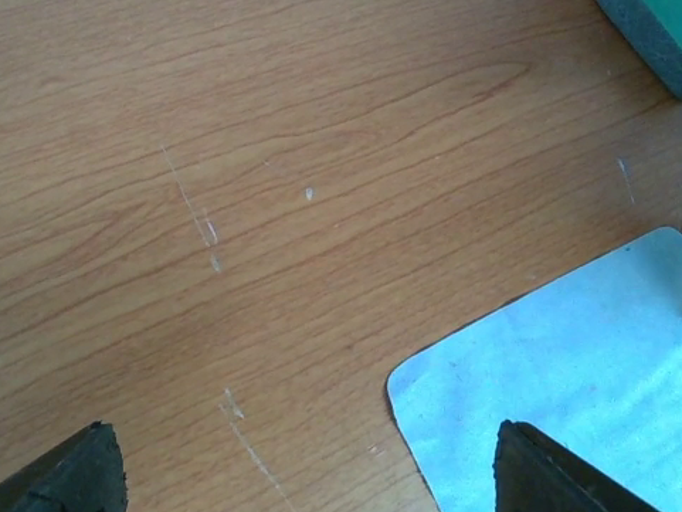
- 3D dist the point at <591, 308> to the point at <289, 102>: 133 mm
- range offset the point at <367, 122> behind the point at <118, 275>: 35 mm
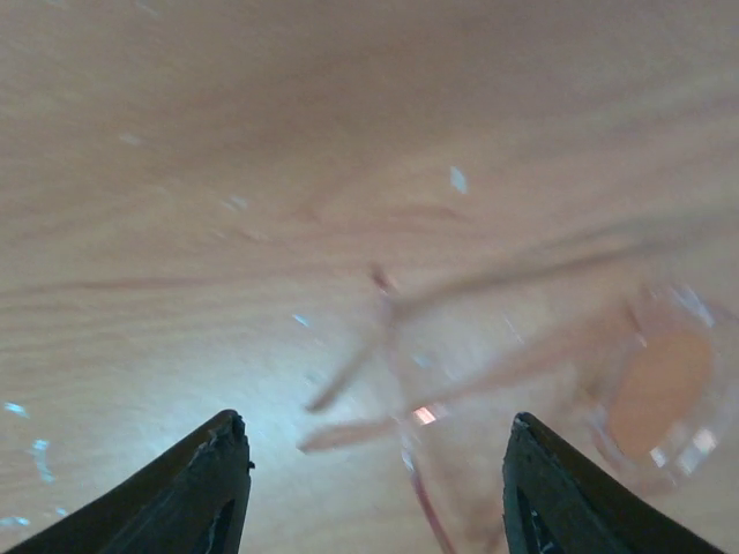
- 3D dist the point at <37, 301> to the point at <400, 22>: 159 mm
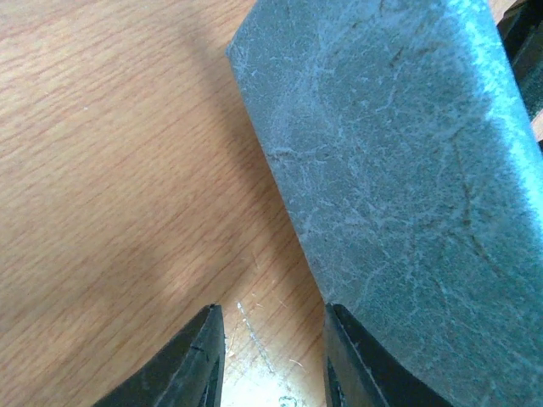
- 3D dist the point at <36, 297> to the point at <333, 230>: 87 mm
